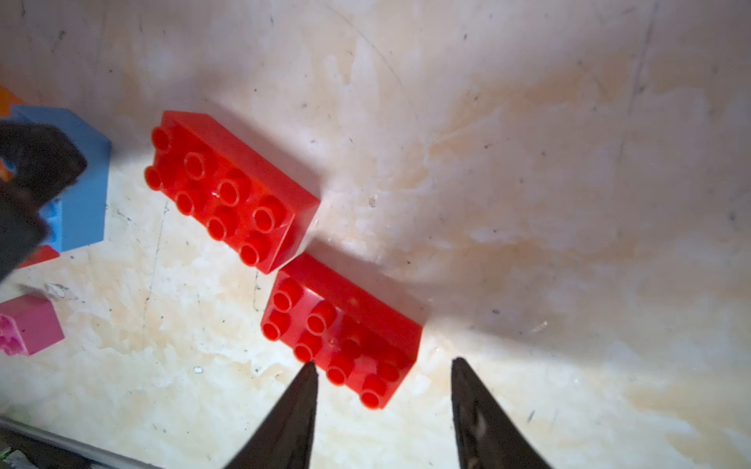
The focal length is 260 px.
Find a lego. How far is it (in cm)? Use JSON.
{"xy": [254, 209], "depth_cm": 10.3}
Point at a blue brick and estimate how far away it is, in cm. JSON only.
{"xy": [74, 213], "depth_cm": 14.1}
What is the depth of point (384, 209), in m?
0.109
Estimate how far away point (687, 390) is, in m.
0.099
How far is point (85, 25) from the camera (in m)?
0.125
